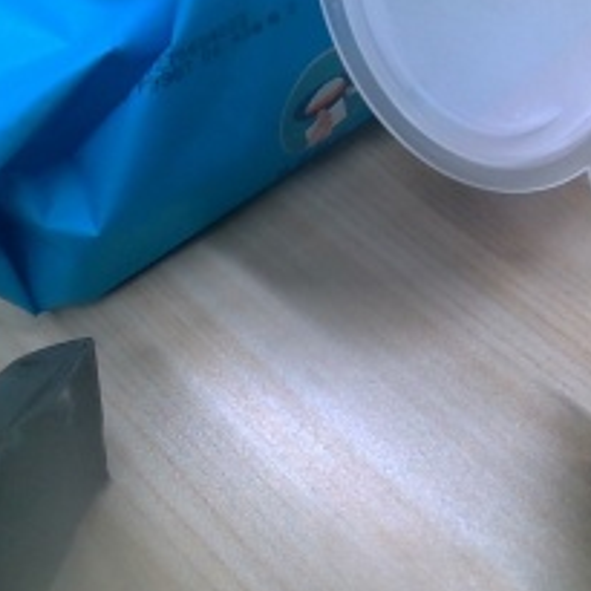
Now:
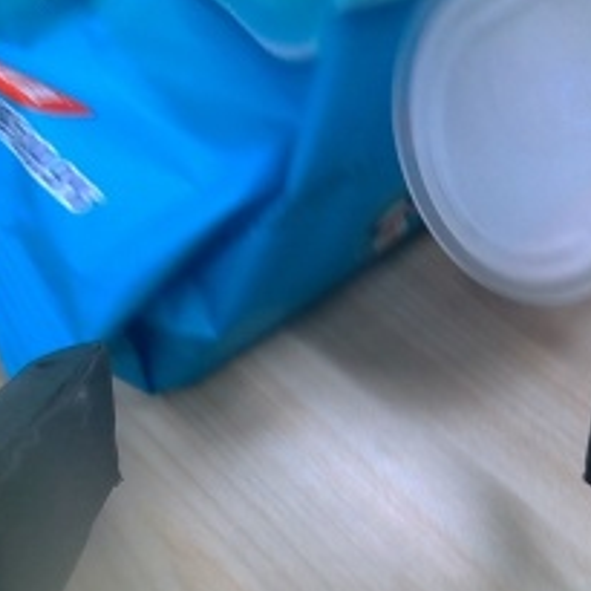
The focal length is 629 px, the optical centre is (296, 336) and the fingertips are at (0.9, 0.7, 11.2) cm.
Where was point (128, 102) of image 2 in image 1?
out of view
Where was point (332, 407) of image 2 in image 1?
[256, 329]
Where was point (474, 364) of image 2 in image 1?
[427, 282]
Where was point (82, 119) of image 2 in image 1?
out of view
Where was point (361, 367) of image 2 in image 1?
[293, 284]
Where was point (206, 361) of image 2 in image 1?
[98, 273]
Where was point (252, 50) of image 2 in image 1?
out of view
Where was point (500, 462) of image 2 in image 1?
[452, 394]
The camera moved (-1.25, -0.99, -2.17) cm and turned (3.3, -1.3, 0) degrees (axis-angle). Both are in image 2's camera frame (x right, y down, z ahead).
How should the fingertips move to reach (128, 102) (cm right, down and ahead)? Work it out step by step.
Match in image 1: out of view, so can't triangulate
Depth by eye ≈ 12.3 cm
Right of the camera = (x − centre x) × depth / focal length = (128 − 296) × 12.3 / 629 = -3.3 cm
Down from the camera = (y − centre y) × depth / focal length = (102 − 336) × 12.3 / 629 = -4.6 cm
From the fingertips = (right, down, depth) − fingertips = (-3.3, -4.6, 12.3) − (0.9, 0.7, 11.2) = (-4.2, -5.3, 1.1) cm
Between the fingers? no
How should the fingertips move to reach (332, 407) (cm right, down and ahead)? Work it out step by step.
Match in image 1: (256, 329)
Lens distortion: small
Without the rotation = (256, 329) rotated by (-3.3, 1.3, 0) degrees = (270, 365)
Disparity in x = 270 − 332 = -62 px
Pixels from centre = 270 − 296 = -26 px
Depth = (focal length × move right − pixels from centre × move ahead) / disparity = (629 × (-1.25) − (-26) × (-2.17)) / (-62) = (-786.25 − 56.42) / (-62) = -842.67 / (-62) = 13.6 cm
Right of the camera = (x − centre x) × depth / focal length = (332 − 296) × 13.6 / 629 = 0.8 cm
Down from the camera = (y − centre y) × depth / focal length = (407 − 336) × 13.6 / 629 = 1.5 cm
From the fingertips = (right, down, depth) − fingertips = (0.8, 1.5, 13.6) − (0.9, 0.7, 11.2) = (-0.1, 0.8, 2.4) cm
Between the fingers? no
